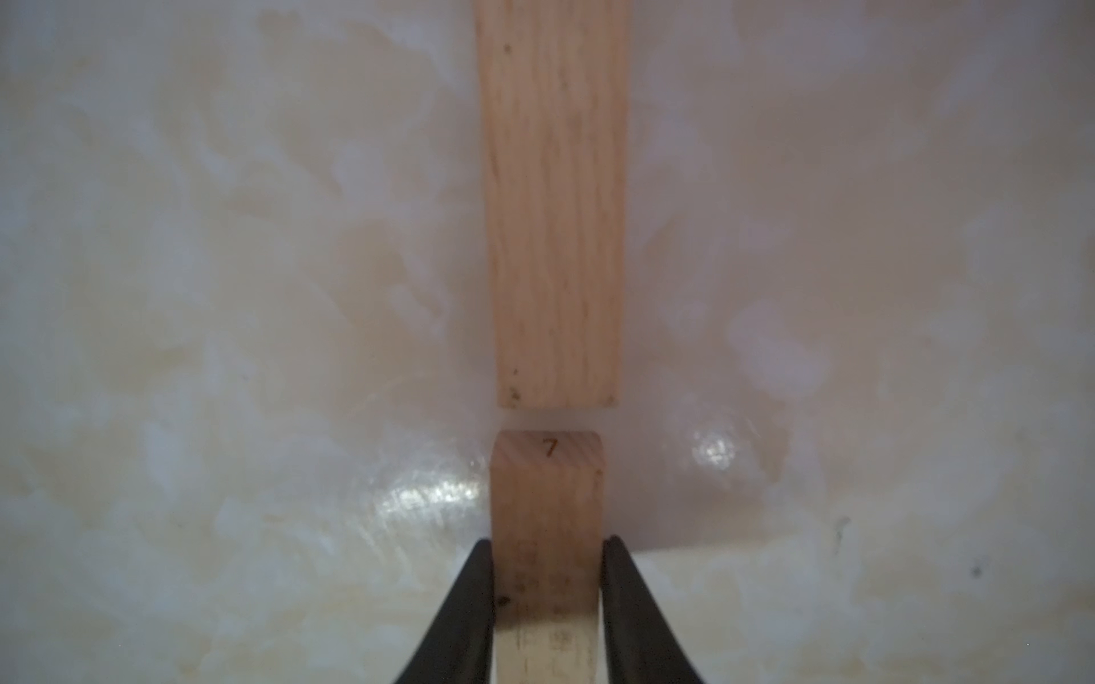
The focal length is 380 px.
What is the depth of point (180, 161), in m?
0.081
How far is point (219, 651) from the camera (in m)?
0.115
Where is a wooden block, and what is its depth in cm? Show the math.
Pixel: (545, 466)
Edge pixels: (493, 557), (600, 557)
Apparent size = 600 - 493 = 107 px
Real size ~ 2.3 cm
Depth = focal length * real size / apparent size = 380 * 2.3 / 107 = 8.2 cm
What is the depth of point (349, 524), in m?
0.102
